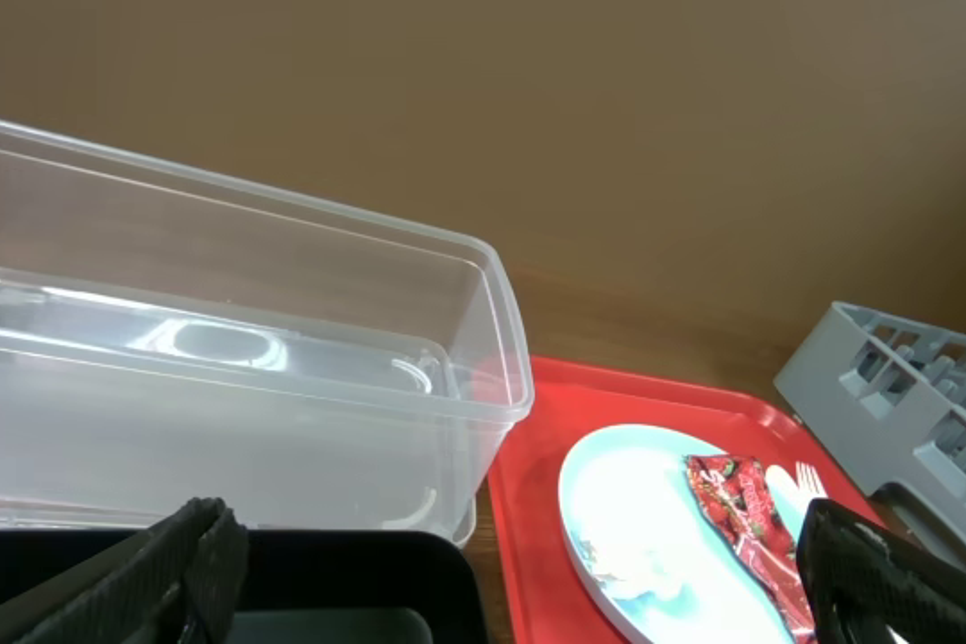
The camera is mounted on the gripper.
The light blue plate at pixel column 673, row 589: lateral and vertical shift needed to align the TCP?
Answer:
8.4 centimetres right, then 19.9 centimetres down
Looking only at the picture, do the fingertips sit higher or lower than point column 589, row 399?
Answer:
Lower
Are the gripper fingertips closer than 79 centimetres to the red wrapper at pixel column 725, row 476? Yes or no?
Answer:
Yes
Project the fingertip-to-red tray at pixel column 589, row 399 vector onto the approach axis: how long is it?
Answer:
~31.5 centimetres
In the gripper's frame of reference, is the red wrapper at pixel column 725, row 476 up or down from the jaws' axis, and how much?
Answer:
19.6 centimetres down
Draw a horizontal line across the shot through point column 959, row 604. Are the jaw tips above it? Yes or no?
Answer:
Yes
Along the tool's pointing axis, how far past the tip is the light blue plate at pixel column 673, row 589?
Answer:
~15.0 centimetres
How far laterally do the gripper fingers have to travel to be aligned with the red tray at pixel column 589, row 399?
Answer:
5.3 centimetres right
